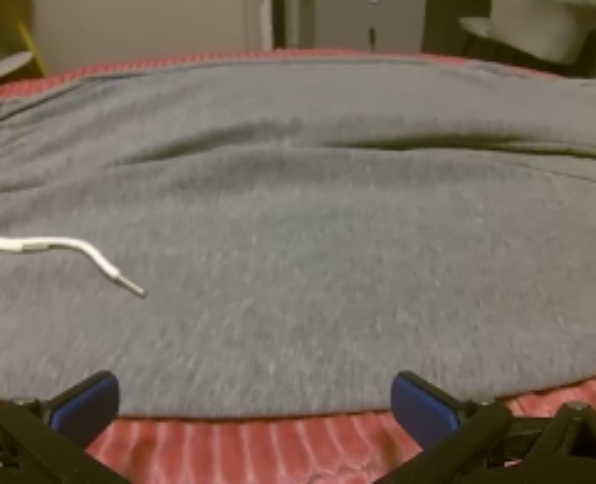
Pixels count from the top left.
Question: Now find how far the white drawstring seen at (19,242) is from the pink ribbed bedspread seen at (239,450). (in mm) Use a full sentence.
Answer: distance from the pink ribbed bedspread seen at (239,450) to the white drawstring seen at (19,242) is roughly 197 mm

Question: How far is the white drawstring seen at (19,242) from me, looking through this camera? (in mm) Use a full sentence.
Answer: As far as I can tell, the white drawstring seen at (19,242) is 241 mm from the camera.

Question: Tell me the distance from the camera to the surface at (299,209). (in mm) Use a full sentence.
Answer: The surface at (299,209) lies at roughly 275 mm from the camera.

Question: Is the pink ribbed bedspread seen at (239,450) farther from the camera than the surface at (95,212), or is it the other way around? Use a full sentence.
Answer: Seen from the camera, of the pink ribbed bedspread seen at (239,450) and the surface at (95,212) the further one is the surface at (95,212).

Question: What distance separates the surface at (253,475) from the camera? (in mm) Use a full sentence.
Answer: The surface at (253,475) has a depth from the camera of 154 mm.

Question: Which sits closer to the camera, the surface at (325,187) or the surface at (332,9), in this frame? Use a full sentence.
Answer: Looking at the surface at (325,187) and the surface at (332,9), the camera sits closer to the surface at (325,187).

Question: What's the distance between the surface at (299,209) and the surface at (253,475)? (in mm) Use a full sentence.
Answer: The 3D distance between the surface at (299,209) and the surface at (253,475) comes to 167 mm.

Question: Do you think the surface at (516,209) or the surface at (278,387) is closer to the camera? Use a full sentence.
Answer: Out of the surface at (516,209) and the surface at (278,387), closest to the camera is the surface at (278,387).

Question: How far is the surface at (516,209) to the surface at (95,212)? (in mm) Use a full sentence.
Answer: Measured in 3D, the distance from the surface at (516,209) to the surface at (95,212) is 297 mm.

